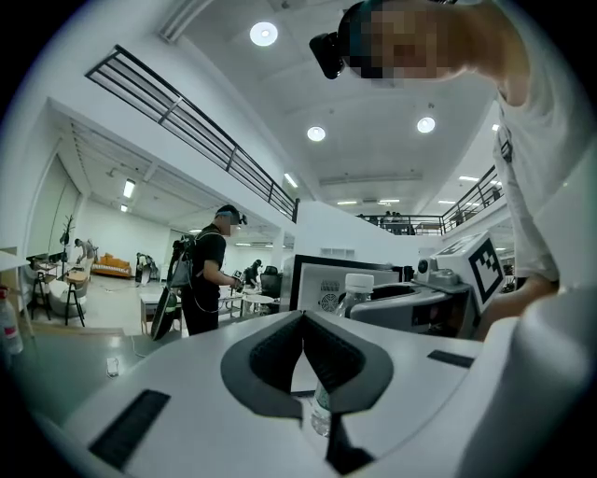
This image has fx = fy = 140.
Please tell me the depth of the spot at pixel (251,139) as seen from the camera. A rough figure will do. Maybe 298 cm.
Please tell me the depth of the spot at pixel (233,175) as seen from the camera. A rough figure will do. Maybe 251 cm.
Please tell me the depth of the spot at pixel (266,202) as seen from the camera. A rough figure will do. Maybe 344 cm.
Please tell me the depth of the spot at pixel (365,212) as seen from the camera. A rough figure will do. Maybe 598 cm.
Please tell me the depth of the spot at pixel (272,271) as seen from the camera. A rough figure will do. Maybe 326 cm.
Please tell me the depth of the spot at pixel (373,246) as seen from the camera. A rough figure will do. Maybe 388 cm.
